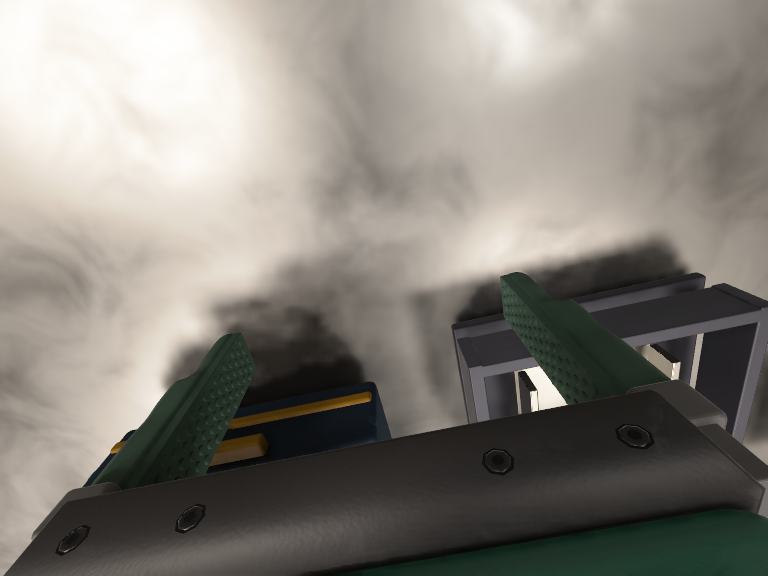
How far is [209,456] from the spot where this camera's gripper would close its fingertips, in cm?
7.5

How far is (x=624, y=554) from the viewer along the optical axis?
0.040 meters

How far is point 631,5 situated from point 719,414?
20.1cm

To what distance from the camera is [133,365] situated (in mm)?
245

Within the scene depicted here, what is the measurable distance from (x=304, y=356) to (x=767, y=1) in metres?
0.317

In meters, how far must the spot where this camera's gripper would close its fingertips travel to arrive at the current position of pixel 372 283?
0.076

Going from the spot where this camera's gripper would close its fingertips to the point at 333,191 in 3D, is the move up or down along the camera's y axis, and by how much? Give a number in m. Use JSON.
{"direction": "up", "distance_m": 0.071}

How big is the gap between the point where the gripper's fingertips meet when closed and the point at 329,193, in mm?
90

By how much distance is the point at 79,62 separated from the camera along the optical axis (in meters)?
0.174

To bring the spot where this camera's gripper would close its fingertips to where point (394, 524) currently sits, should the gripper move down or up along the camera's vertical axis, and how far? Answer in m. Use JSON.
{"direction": "down", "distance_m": 0.018}

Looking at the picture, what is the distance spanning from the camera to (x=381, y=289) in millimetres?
228

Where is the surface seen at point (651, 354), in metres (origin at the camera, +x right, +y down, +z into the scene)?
(0.170, 0.042, 0.224)

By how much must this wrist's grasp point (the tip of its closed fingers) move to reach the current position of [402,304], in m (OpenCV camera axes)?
(0.017, -0.005, 0.081)

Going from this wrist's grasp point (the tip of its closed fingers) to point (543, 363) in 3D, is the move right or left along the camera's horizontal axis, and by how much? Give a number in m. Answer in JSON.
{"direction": "right", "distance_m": 0.057}

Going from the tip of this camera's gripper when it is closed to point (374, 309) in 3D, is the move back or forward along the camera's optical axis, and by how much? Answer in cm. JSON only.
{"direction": "forward", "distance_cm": 8.1}

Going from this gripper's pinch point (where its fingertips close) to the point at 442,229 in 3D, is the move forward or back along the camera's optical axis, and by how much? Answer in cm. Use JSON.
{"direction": "forward", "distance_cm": 6.1}

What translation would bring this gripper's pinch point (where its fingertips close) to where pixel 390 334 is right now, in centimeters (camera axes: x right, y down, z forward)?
(0.9, 1.6, 8.9)

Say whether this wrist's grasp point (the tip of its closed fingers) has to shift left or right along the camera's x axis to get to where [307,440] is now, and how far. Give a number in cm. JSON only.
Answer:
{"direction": "left", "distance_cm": 3.6}

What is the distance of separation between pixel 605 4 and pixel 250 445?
11.13 inches

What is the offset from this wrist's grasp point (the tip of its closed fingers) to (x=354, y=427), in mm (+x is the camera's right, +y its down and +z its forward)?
(-11, 60, 38)
